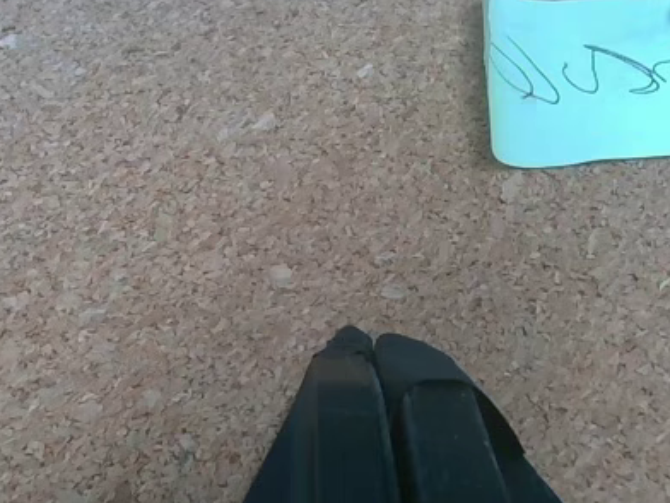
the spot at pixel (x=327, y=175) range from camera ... 12.8 cm
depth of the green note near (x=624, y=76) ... 14.7 cm
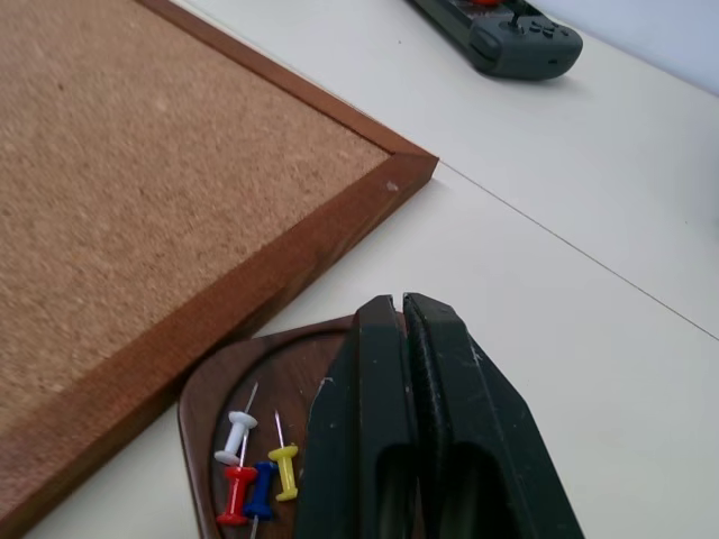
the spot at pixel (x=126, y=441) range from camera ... 11.8 cm
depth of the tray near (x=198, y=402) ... 12.0 cm
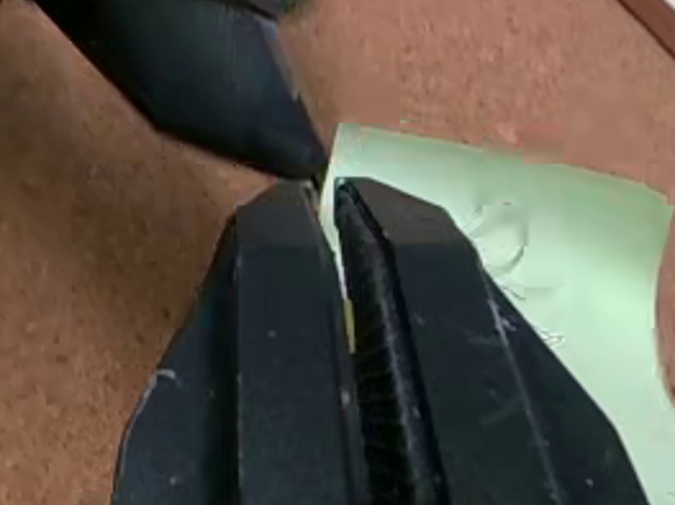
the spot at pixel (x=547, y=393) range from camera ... 7.1 cm
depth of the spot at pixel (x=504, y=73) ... 30.6 cm
